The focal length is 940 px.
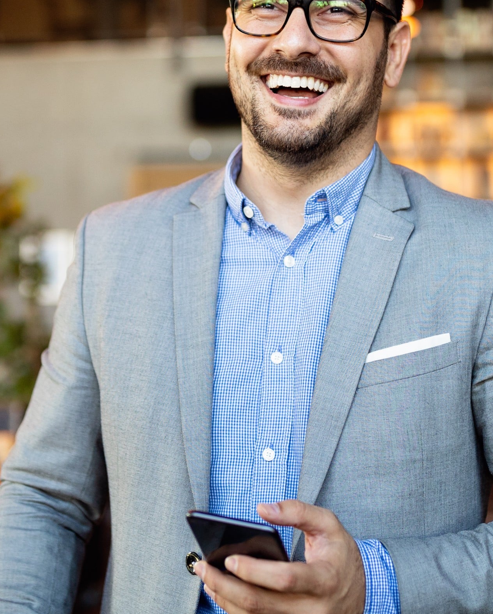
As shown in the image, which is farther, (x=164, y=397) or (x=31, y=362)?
(x=31, y=362)

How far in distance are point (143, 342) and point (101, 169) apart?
9.08m

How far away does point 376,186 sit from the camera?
1.41 metres

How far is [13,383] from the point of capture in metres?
5.18

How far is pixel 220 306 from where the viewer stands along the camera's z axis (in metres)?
1.40

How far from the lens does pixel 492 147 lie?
29.5 ft

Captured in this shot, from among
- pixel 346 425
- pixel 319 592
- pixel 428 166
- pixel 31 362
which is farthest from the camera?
pixel 428 166

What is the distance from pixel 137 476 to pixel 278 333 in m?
0.28

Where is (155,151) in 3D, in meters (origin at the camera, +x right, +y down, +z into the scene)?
(-0.97, -1.66, 10.00)

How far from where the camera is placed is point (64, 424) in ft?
4.55

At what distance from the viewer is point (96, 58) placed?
9925 mm

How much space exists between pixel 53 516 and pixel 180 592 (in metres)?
0.24

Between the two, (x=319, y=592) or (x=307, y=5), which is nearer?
(x=319, y=592)

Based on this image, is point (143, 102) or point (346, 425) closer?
point (346, 425)

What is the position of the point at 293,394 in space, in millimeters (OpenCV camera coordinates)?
(65, 121, 1302)

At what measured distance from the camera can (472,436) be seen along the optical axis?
1.27 metres

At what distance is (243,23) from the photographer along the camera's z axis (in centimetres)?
139

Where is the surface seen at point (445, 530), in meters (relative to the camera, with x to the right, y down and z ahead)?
(0.26, 0.30, 1.24)

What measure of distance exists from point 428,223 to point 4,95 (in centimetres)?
950

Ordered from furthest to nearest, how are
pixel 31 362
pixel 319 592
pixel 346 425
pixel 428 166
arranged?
pixel 428 166
pixel 31 362
pixel 346 425
pixel 319 592

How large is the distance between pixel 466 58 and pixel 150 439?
8.63 metres

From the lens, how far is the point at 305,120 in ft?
4.42

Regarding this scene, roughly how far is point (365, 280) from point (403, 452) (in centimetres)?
24
